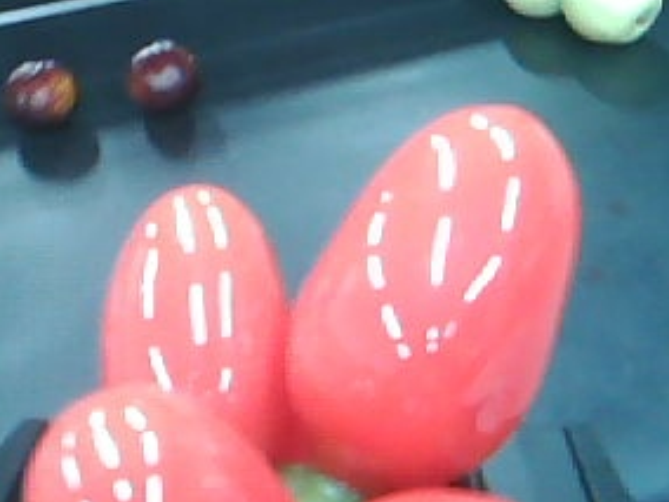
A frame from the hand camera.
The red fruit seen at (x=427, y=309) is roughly 2.6cm across.
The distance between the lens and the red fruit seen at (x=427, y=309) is 11.4cm.
